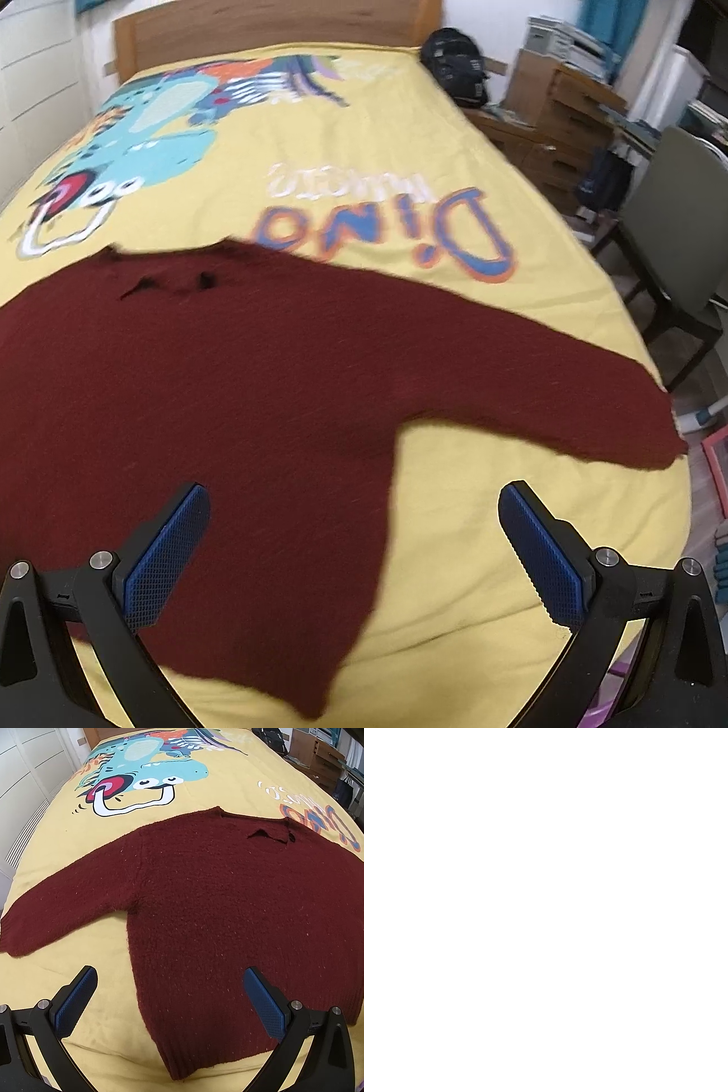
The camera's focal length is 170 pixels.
farther target (the yellow bedspread located at (56, 862), the point at (145, 1052)): the yellow bedspread located at (56, 862)
farther target (the point at (109, 848), the maroon sweater located at (224, 902)): the point at (109, 848)
farther target (the point at (99, 936), the point at (132, 867)): the point at (132, 867)
depth to the point at (115, 912): 10.0 in
